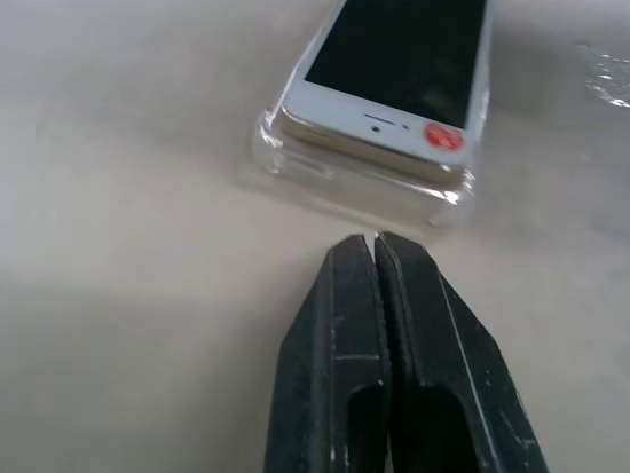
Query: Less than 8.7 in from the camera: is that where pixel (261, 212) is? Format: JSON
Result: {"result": true}
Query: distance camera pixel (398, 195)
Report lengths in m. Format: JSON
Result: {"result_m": 0.116}
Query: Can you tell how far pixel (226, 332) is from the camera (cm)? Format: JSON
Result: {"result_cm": 9.2}
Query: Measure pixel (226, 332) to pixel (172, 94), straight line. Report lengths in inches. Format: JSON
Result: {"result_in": 3.0}
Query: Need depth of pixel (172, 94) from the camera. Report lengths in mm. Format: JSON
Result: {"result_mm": 133}
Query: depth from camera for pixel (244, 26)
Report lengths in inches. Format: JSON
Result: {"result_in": 6.2}
